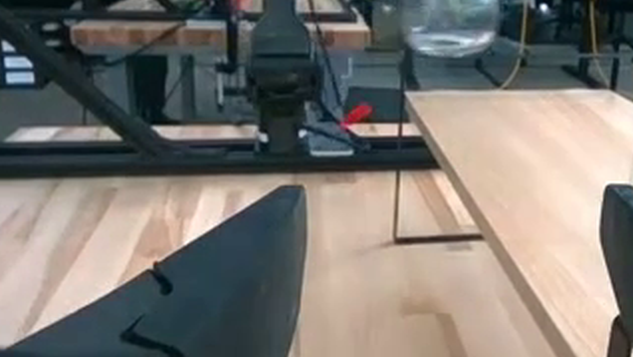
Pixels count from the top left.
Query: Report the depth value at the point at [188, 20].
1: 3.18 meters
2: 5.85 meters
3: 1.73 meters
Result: 3
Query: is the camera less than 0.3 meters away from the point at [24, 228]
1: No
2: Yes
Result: 1
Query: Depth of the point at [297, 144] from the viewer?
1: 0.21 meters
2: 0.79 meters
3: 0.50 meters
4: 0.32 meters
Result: 2
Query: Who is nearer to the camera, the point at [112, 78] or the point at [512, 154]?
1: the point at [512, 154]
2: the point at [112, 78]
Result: 1
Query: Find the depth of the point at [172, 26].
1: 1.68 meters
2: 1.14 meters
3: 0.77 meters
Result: 1
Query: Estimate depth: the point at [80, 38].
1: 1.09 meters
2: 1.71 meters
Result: 2
